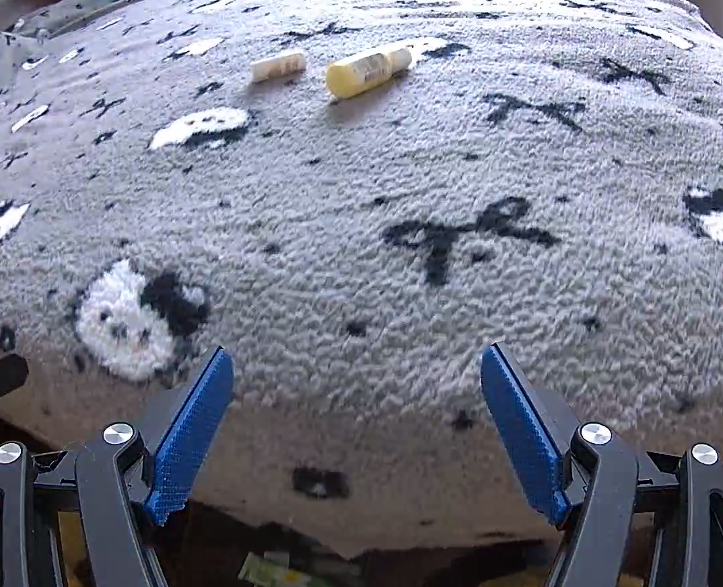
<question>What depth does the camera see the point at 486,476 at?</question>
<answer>161 mm.</answer>
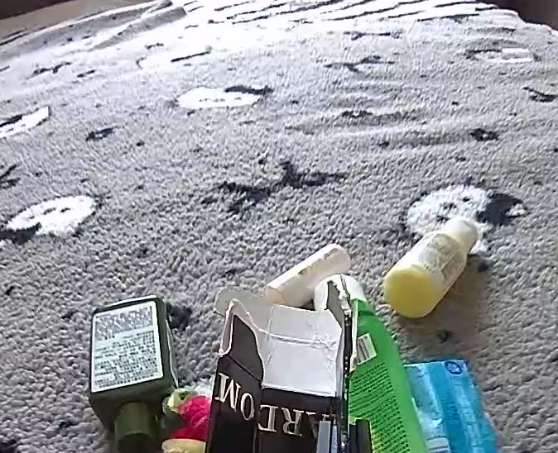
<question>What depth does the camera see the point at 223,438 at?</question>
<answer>123 mm.</answer>
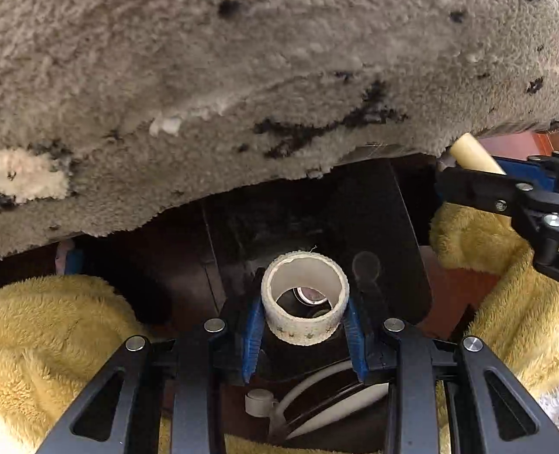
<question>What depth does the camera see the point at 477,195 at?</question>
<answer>92 mm.</answer>
